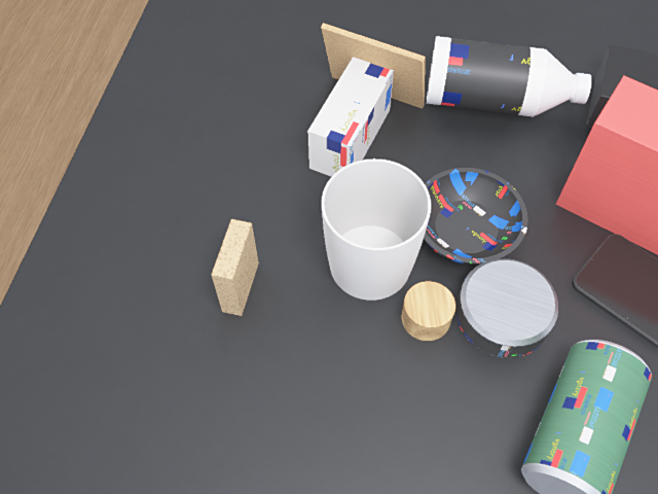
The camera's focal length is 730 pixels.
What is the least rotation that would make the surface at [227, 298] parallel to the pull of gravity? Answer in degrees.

0°

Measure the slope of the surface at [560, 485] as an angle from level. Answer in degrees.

90°

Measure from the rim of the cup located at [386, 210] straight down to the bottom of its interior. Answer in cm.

9.5 cm

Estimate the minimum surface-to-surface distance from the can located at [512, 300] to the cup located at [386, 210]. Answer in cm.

4.7 cm

